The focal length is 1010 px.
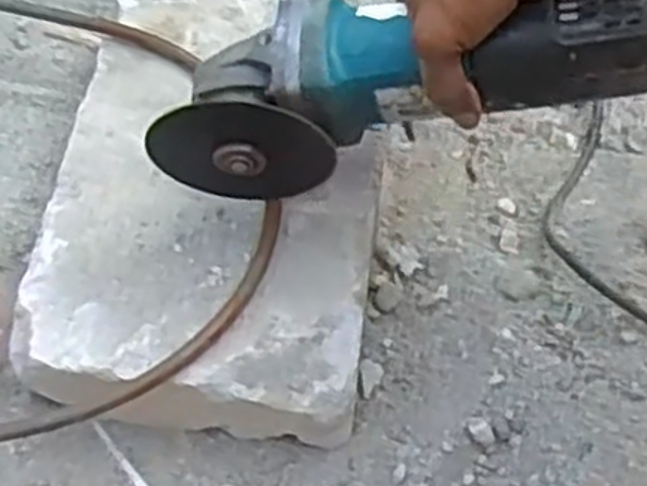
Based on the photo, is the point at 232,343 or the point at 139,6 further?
the point at 139,6

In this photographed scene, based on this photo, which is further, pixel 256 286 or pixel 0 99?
pixel 0 99

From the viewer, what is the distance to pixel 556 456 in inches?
21.74

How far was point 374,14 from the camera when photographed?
21.14 inches

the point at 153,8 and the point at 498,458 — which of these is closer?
the point at 498,458

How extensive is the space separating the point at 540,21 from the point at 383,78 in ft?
0.28

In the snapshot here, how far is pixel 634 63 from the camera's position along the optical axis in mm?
510

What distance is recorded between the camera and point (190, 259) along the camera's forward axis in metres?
0.57

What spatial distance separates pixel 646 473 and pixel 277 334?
0.682 ft

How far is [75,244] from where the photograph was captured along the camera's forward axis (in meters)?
0.58

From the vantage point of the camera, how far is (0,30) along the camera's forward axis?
741mm

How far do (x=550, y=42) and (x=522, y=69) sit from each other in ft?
0.06

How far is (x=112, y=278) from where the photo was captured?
57.1 centimetres

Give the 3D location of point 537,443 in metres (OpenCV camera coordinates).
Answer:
(0.116, 0.109, 0.557)

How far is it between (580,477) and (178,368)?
22.3 cm

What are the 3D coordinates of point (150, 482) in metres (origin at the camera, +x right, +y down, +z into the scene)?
(-0.100, 0.138, 0.585)

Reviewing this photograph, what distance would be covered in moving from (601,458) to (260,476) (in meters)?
0.19

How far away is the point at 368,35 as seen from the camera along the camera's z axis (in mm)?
526

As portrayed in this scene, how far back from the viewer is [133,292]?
1.855 ft

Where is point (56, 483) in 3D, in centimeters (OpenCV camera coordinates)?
(-15.5, 14.0, 58.6)

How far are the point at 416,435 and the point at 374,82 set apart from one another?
19.6 cm
